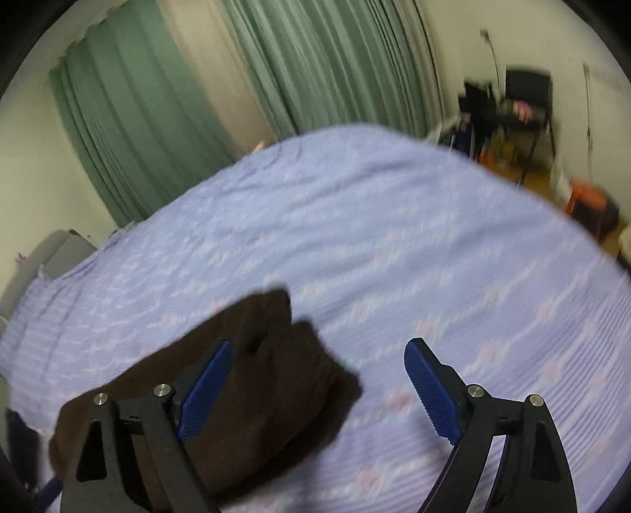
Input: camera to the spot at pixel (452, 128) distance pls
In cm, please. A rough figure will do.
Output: Around 143 cm.
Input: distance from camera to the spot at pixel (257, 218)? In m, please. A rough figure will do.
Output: Around 0.44 m.
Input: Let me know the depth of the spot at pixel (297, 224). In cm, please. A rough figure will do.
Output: Around 38 cm.
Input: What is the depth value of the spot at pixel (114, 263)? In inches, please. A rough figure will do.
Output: Around 26 in.
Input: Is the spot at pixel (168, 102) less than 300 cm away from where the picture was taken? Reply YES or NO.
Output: YES.
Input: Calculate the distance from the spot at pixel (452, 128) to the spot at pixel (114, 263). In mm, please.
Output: Around 2223 mm.
